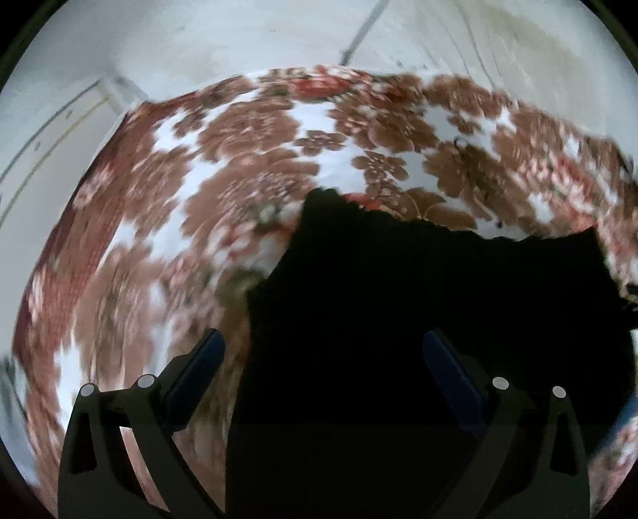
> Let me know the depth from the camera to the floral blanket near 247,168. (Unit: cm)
Its depth is about 34.7 centimeters.
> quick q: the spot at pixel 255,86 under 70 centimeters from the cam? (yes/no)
Yes
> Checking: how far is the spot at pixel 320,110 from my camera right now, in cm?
Close to 40.4 centimeters.
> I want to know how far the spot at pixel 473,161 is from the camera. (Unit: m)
Its depth is about 0.362 meters.
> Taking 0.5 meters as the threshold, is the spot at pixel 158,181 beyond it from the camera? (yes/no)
No
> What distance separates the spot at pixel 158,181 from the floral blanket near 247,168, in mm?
Around 177 millimeters.
